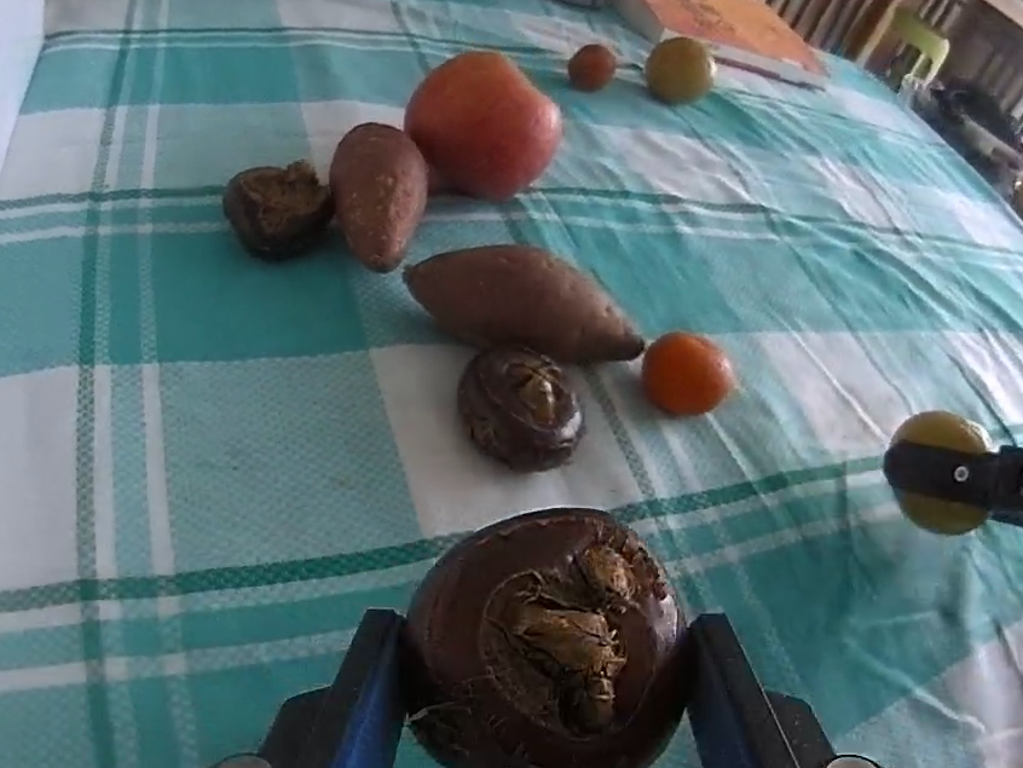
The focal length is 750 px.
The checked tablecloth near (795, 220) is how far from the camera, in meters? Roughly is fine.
0.42 m
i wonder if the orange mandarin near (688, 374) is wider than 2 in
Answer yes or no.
no
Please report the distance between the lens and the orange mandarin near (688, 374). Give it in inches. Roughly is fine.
11 in
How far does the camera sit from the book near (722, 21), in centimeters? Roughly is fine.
59 cm
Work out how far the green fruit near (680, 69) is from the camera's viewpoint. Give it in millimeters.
451 mm
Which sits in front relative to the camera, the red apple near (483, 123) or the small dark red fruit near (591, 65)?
the red apple
